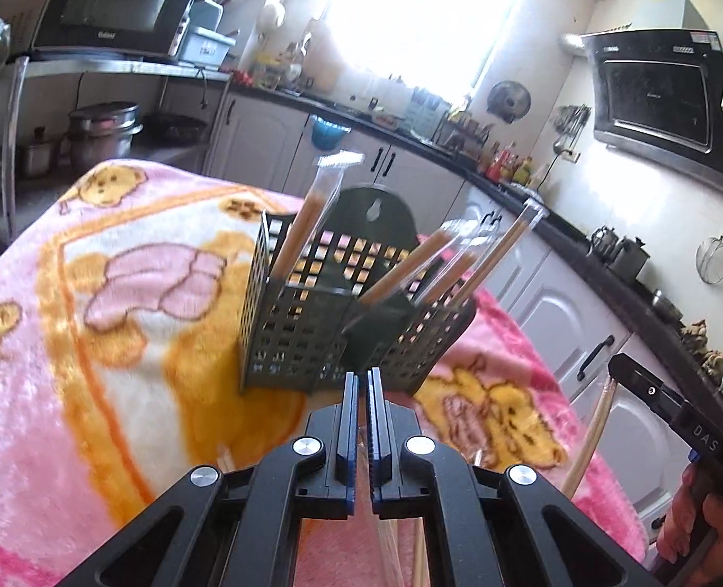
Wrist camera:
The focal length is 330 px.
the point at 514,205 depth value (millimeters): 1035
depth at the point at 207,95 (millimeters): 1227
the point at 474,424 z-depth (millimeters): 310
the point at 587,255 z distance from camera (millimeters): 678
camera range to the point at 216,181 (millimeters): 571
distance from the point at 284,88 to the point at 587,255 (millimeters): 1666
